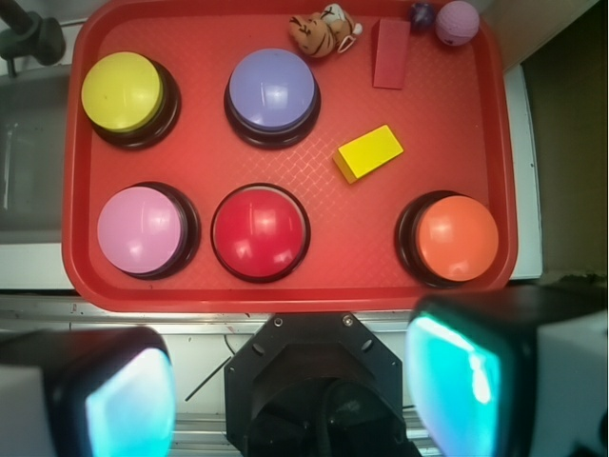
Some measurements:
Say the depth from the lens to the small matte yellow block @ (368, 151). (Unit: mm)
271 millimetres

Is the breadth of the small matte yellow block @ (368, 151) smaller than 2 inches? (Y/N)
Y

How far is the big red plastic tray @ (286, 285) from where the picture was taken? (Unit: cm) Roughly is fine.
28 centimetres

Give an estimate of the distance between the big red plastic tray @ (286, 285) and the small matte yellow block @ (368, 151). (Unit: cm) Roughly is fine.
14 centimetres

